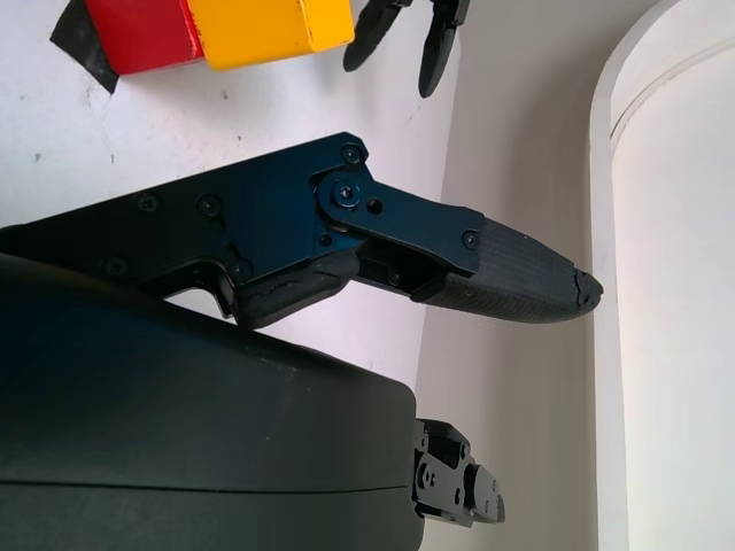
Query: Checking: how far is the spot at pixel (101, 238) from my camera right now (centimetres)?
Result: Roughly 7.3 cm.
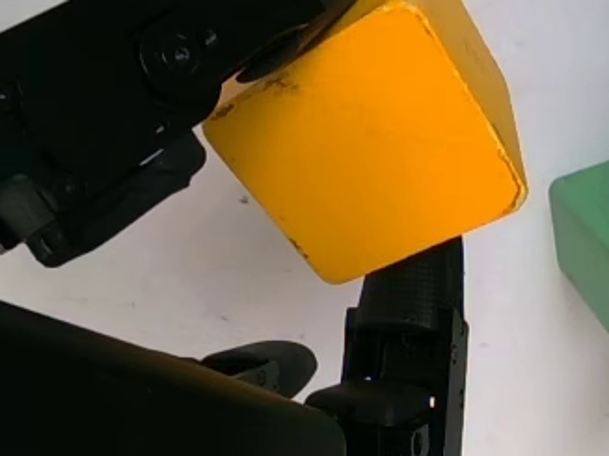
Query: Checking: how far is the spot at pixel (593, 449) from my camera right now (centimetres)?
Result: Roughly 38.2 cm.
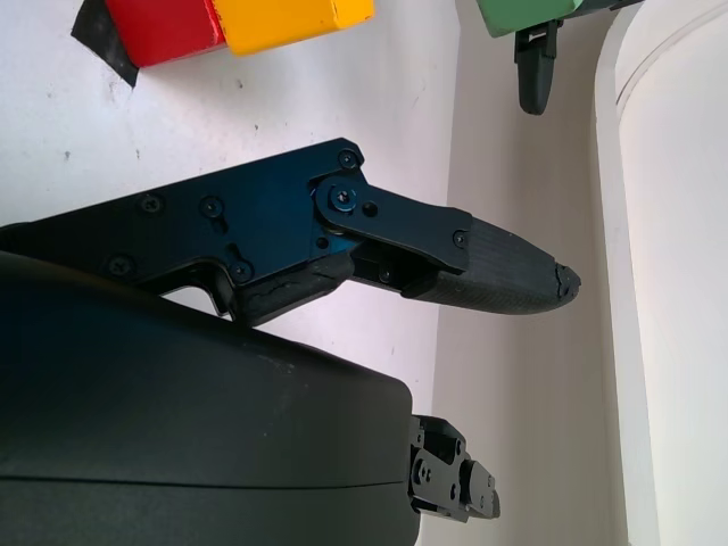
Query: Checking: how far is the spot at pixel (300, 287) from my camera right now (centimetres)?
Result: Roughly 8.8 cm.
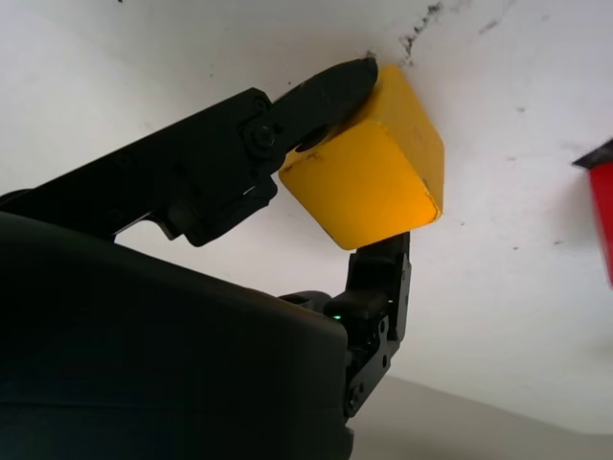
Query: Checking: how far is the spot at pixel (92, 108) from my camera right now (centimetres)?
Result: Roughly 23.7 cm.
